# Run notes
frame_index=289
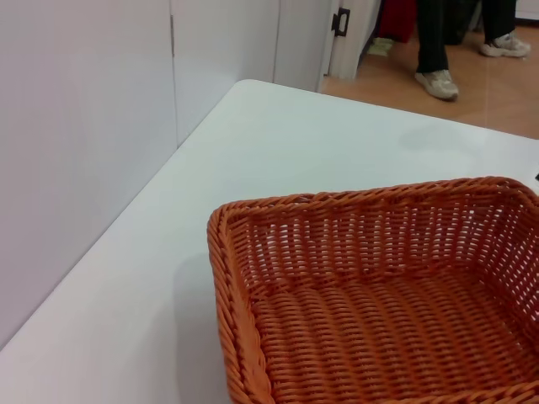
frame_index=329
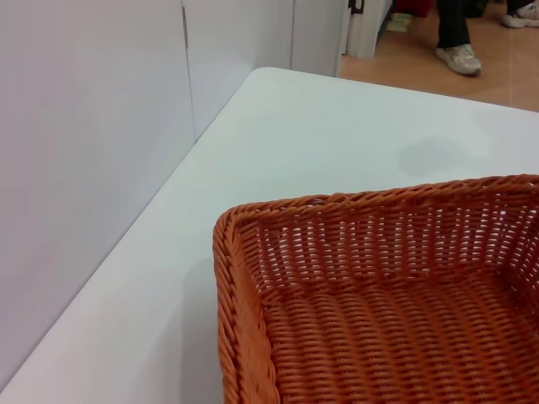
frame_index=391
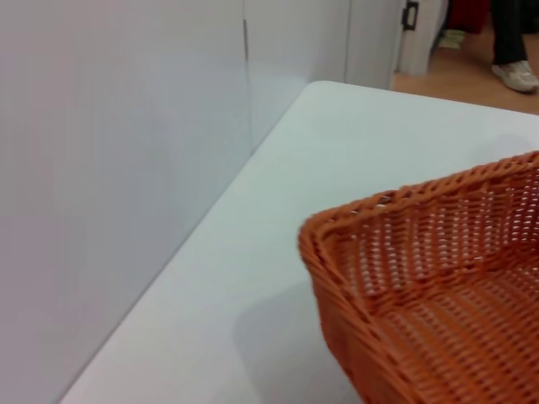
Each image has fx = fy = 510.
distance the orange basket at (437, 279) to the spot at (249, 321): 15.9 centimetres.
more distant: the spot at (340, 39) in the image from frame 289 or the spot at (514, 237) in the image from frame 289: The spot at (340, 39) in the image from frame 289.
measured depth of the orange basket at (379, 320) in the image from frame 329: 40.8 centimetres.
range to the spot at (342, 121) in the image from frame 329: 64.3 centimetres.
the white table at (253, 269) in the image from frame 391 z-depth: 47.0 centimetres.
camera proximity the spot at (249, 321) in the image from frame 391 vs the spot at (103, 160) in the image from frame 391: The spot at (103, 160) in the image from frame 391.
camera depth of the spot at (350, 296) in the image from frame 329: 42.3 centimetres.
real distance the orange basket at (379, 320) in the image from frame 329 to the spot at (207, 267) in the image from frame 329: 15.5 centimetres.
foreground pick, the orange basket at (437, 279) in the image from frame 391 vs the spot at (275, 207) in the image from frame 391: The orange basket at (437, 279) in the image from frame 391.
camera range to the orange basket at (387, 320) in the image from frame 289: 42.5 centimetres.
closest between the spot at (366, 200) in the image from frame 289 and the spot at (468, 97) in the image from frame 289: The spot at (366, 200) in the image from frame 289.
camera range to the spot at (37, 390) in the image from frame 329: 37.3 centimetres.
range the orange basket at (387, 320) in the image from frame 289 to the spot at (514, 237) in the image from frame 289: 12.8 centimetres.
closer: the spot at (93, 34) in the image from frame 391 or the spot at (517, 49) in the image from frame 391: The spot at (93, 34) in the image from frame 391.
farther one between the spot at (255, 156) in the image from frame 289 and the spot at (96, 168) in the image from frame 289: The spot at (255, 156) in the image from frame 289.
